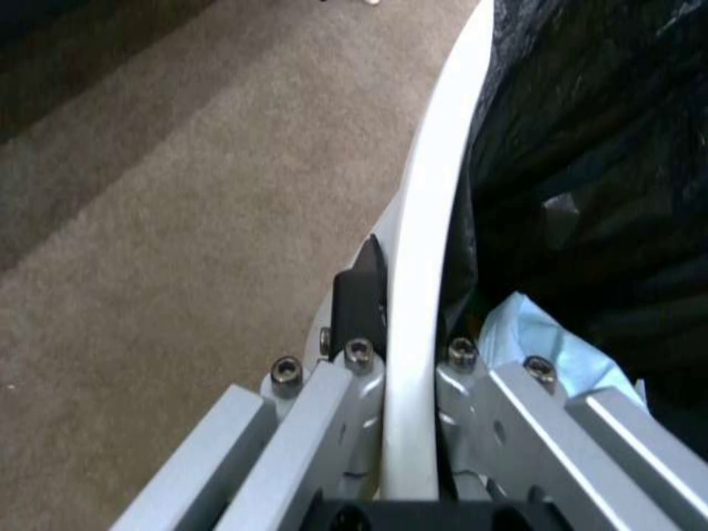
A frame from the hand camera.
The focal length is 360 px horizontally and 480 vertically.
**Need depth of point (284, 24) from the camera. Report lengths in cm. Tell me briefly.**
65.7 cm or so.

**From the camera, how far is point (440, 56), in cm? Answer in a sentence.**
It's roughly 75.1 cm from the lens.

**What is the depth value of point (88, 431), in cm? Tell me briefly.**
35.3 cm.

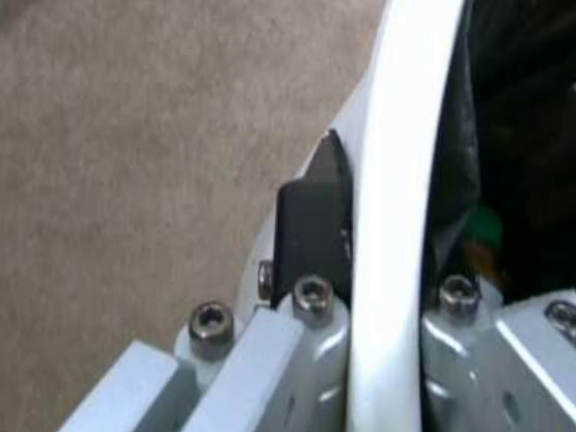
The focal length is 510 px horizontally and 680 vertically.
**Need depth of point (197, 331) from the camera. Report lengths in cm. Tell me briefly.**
8.3 cm or so.

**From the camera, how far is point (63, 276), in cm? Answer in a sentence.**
It's roughly 43.3 cm from the lens.

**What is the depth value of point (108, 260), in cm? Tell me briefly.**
44.7 cm.

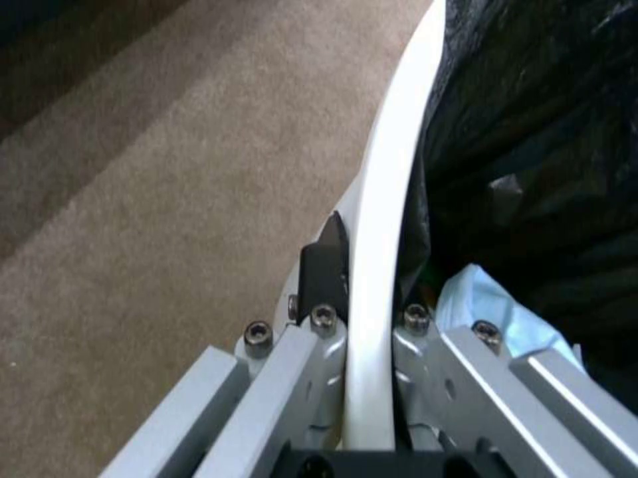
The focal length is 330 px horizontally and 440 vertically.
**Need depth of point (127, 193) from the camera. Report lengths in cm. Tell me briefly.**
45.0 cm or so.

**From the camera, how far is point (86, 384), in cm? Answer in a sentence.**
It's roughly 35.6 cm from the lens.

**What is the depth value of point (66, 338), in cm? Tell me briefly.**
36.9 cm.

